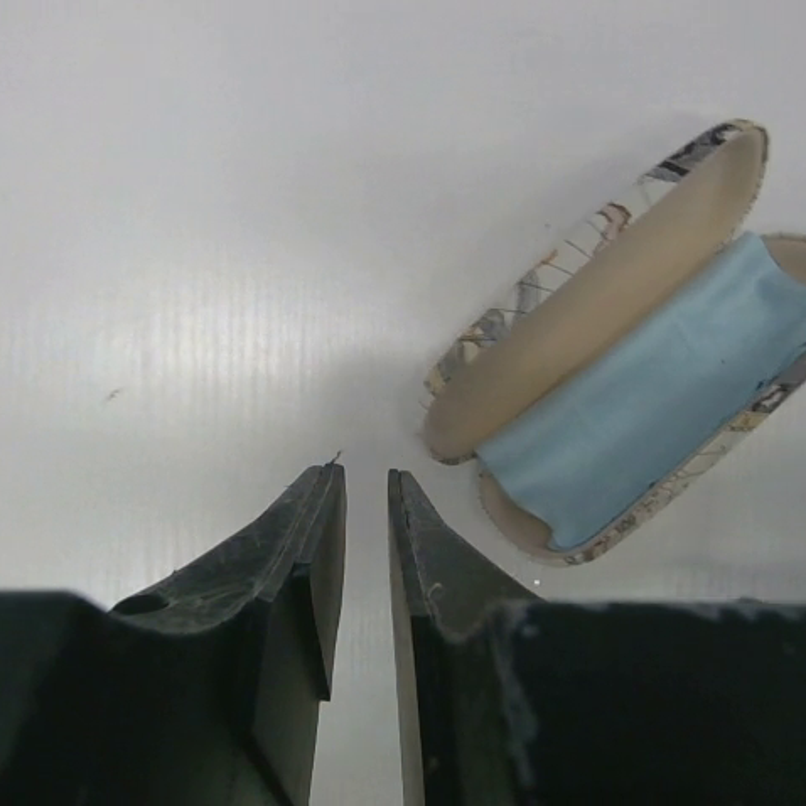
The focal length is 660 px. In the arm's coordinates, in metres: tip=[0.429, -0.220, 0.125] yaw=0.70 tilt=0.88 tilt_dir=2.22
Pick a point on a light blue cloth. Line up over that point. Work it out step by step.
Light blue cloth: pixel (606, 435)
Where the gripper would land: (357, 446)
Offset right in the image ≈ 0.088 m
Offset up in the image ≈ 0.005 m
Image right, in the arm's axes = (cos(yaw), sin(yaw)) = (cos(0.70), sin(0.70)) = (0.765, 0.644)
Image up, in the arm's axes = (-sin(yaw), cos(yaw)) = (-0.644, 0.765)
Move = offset right · image right + offset up · image up = 0.088 · (0.765, 0.644) + 0.005 · (-0.644, 0.765) = (0.064, 0.060) m
Goal = tip + move = (0.429, -0.220) + (0.064, 0.060) = (0.493, -0.160) m
Distance to move = √(0.064² + 0.060²) = 0.088 m
Lined up before moving (within 0.02 m)? 0.088 ≥ 0.02, so no
